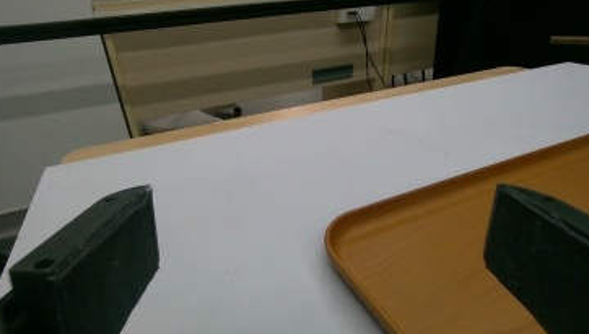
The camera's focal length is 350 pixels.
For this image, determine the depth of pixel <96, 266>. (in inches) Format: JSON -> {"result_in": 2.6}
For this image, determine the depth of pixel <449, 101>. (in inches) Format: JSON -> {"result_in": 18.7}
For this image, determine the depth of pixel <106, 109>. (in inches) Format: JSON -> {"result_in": 48.8}
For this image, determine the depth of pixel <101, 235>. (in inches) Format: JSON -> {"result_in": 2.7}
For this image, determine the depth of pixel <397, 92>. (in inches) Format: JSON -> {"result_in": 23.1}
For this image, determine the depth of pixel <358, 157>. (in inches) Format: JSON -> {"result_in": 13.5}
